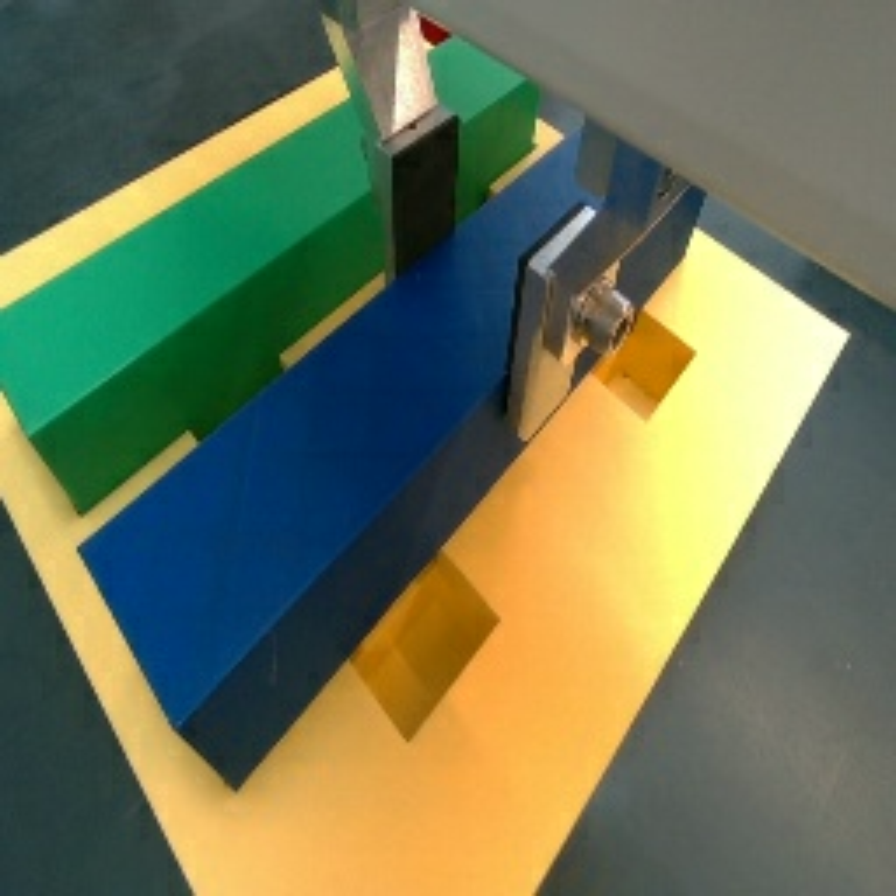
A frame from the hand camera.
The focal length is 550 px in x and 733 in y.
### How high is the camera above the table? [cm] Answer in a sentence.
The camera is at 18.5 cm.

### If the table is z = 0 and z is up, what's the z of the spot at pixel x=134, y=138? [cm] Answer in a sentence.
Its height is 2.0 cm.

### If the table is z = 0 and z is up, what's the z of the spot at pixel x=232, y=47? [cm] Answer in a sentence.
Its height is 3.1 cm.

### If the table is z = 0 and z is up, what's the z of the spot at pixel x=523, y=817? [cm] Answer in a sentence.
Its height is 5.2 cm.

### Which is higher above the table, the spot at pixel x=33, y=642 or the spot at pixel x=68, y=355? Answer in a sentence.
It's the spot at pixel x=68, y=355.

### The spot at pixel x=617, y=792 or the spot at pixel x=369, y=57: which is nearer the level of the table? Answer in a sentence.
It's the spot at pixel x=617, y=792.

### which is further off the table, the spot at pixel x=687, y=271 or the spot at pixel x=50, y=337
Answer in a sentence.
The spot at pixel x=50, y=337 is higher.

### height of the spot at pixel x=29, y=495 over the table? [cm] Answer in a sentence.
It's 5.4 cm up.

